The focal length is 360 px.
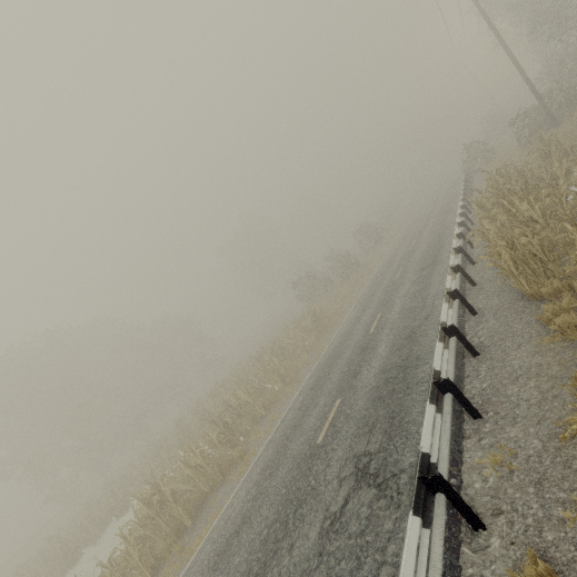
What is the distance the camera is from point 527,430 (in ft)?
17.5

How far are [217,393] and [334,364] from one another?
13.5 m

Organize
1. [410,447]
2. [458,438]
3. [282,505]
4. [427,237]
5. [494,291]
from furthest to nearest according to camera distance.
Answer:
[427,237] → [494,291] → [282,505] → [410,447] → [458,438]

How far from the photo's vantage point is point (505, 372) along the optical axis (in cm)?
677

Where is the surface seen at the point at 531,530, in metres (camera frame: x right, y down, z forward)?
(2.74, 2.73, 4.16)

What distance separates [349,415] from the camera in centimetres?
927

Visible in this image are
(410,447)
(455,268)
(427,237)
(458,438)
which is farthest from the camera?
(427,237)

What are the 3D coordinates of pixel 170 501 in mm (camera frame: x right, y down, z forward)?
(-3844, 6911, 11574)

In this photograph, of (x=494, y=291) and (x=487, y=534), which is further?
(x=494, y=291)

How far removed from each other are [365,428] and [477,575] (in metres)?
4.04

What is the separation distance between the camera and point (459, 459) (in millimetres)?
5696

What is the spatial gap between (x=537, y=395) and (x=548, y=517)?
6.88ft

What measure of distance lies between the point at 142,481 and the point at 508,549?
25.4 m

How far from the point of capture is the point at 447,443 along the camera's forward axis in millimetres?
6064

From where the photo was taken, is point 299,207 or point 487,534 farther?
point 299,207

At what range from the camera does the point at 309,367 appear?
1772cm

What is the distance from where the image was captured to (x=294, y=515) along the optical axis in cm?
725

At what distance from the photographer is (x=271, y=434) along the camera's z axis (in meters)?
12.8

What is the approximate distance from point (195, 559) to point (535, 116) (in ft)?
96.3

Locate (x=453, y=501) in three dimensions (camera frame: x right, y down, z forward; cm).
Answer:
(204, 266, 457)
